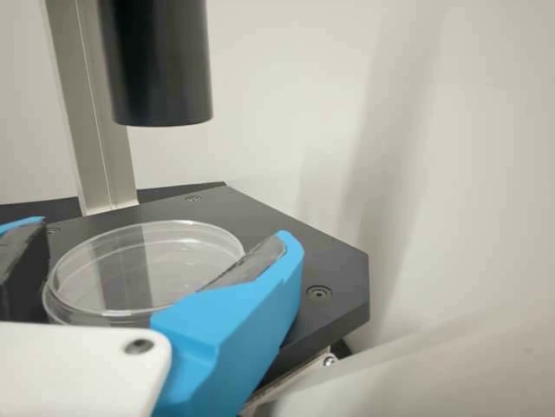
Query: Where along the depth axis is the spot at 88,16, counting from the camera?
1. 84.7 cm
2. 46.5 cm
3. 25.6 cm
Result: 3
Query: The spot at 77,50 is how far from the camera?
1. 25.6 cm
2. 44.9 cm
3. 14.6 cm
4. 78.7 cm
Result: 1
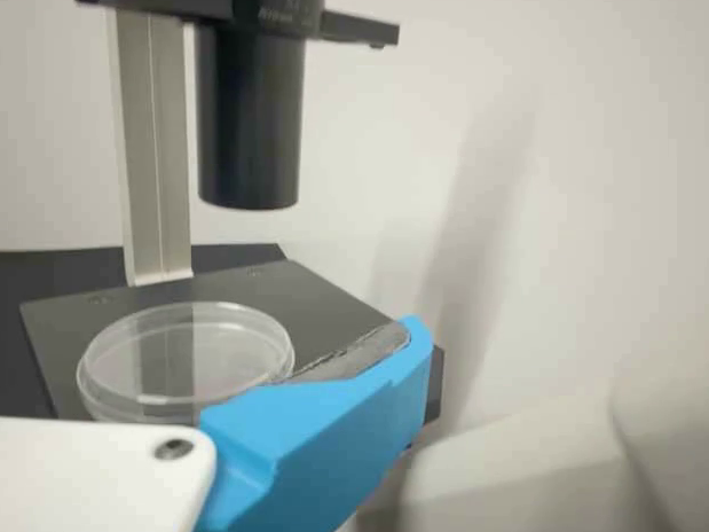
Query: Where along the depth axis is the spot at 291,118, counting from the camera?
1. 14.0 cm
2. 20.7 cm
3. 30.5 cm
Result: 2
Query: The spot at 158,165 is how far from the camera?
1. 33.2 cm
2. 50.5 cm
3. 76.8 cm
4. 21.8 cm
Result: 1
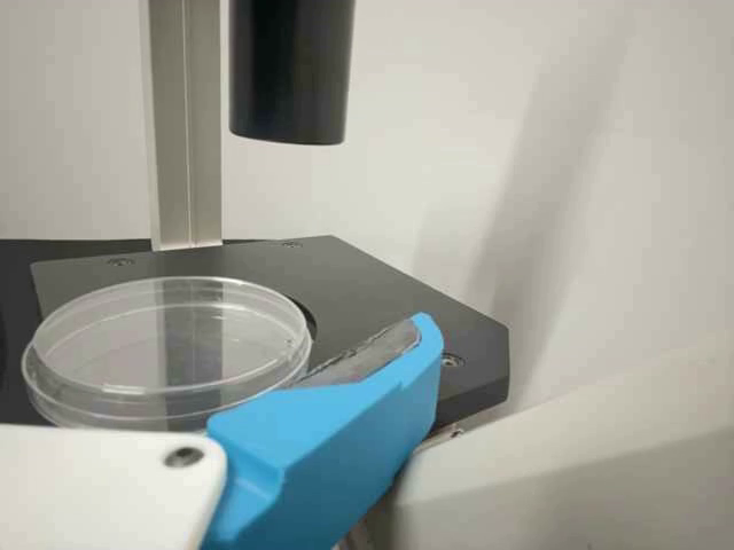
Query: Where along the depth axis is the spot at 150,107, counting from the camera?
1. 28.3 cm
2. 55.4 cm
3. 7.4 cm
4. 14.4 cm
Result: 1
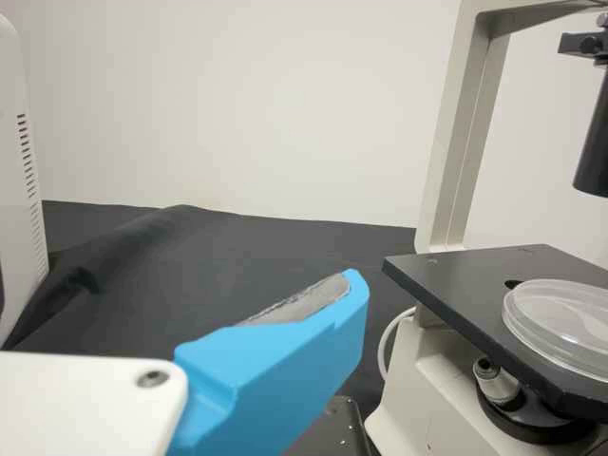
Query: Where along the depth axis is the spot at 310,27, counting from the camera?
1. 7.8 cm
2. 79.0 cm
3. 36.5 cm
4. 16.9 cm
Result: 2
